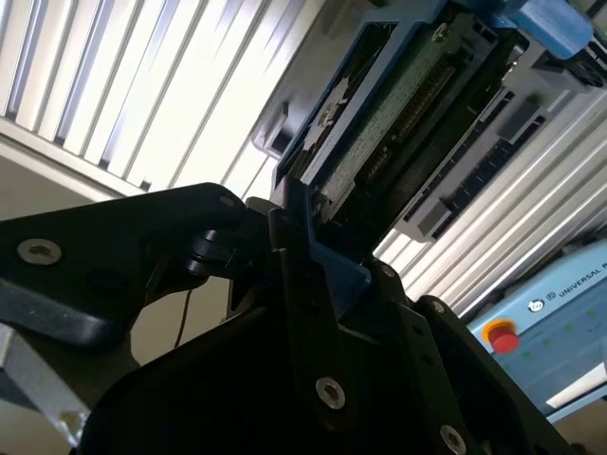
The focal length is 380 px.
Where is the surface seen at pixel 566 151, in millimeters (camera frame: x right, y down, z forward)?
(248, -71, 349)

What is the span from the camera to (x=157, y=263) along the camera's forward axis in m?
0.092

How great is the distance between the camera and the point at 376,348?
0.090 meters

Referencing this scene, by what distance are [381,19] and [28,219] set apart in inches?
6.23

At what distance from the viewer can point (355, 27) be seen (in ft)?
0.950

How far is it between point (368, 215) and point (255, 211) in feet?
0.139

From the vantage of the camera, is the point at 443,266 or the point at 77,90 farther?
the point at 443,266

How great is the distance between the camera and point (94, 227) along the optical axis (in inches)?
3.12

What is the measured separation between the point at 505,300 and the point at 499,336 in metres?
0.039

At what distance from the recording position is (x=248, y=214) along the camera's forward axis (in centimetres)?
11.2

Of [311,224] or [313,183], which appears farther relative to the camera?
[313,183]

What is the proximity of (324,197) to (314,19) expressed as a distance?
0.684ft

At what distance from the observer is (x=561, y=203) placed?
0.376 metres

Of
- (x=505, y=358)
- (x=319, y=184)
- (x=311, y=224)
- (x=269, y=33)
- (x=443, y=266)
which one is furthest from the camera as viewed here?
(x=505, y=358)

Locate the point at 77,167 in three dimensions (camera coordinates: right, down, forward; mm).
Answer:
(-208, -55, 344)

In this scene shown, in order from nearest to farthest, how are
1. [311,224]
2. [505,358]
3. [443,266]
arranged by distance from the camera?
[311,224], [443,266], [505,358]

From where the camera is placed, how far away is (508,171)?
35.7cm

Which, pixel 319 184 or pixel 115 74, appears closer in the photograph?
pixel 319 184

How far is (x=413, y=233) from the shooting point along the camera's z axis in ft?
1.233

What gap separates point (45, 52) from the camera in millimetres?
295

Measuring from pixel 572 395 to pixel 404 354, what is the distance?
541 millimetres

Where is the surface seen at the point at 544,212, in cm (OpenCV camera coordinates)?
(24.8, -1.4, 38.1)

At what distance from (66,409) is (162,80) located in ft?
0.986
